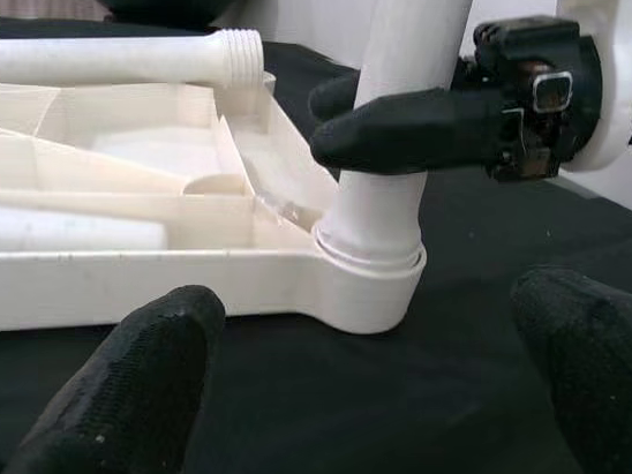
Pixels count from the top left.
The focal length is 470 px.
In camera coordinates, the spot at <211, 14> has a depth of 97.6cm.
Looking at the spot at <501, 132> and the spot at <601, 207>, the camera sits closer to the spot at <501, 132>.
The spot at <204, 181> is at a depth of 26.5cm.
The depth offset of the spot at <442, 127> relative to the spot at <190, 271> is -3.5cm.
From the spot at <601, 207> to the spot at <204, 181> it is 40.4cm.
